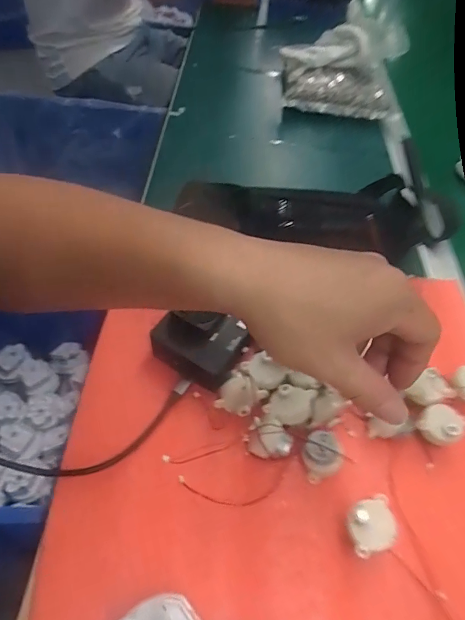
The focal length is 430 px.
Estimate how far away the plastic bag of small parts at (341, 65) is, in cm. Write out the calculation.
Endpoints: (281, 83), (384, 83)
Real span: about 16.5 cm
Span in pixels = 384 - 281 = 103 px
Distance from the camera = focal length * real span / span in pixels = 430 * 16.5 / 103 = 68.9 cm
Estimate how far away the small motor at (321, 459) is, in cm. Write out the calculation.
Endpoints: (312, 431), (330, 476)
Real span: about 3.7 cm
Span in pixels = sqrt((330 - 312)^2 + (476 - 431)^2) = 48 px
Distance from the camera = focal length * real span / span in pixels = 430 * 3.7 / 48 = 33.1 cm
